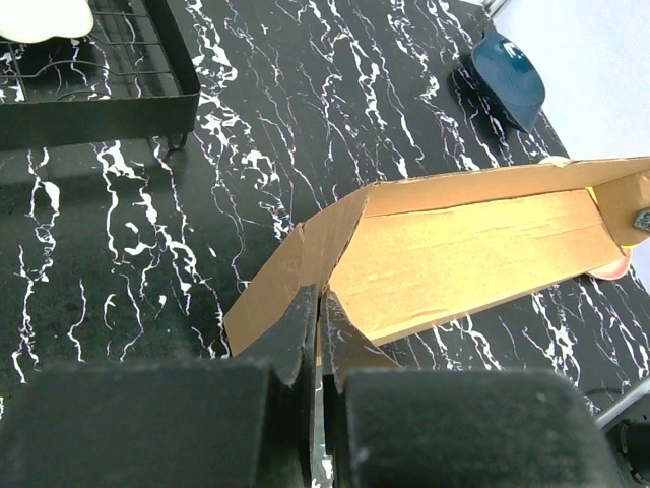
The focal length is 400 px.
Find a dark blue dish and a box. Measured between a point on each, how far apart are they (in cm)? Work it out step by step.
Dark blue dish: at (509, 78), depth ≈ 66.6 cm
Box: at (420, 253), depth ≈ 20.6 cm
Difference in the image plane ≈ 39.0 cm
Depth difference = 66.6 - 20.6 = 46.0 cm
Distance = √(difference in the image plane² + depth difference²) = √(39.0² + 46.0²) = 60.3 cm
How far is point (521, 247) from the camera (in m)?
0.242
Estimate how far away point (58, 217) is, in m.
0.311
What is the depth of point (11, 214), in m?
0.298
